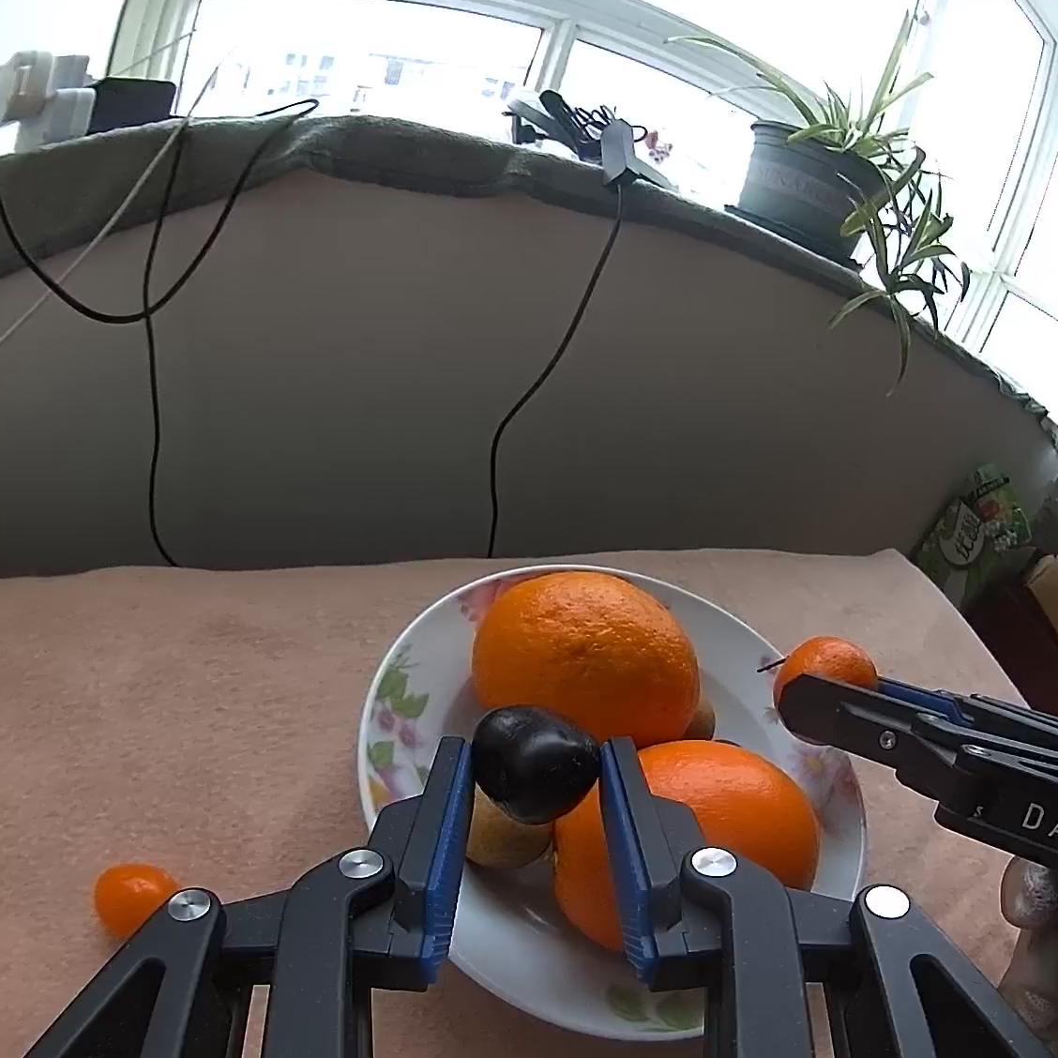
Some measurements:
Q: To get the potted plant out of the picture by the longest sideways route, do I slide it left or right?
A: left
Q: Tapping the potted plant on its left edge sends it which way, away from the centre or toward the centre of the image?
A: away from the centre
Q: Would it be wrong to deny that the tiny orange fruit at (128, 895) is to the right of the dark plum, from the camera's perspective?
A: no
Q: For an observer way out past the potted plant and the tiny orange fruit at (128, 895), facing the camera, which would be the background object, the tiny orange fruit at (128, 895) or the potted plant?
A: the tiny orange fruit
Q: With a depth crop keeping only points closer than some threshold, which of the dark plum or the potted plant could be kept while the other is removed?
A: the dark plum
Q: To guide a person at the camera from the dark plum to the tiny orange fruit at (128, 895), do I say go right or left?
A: left
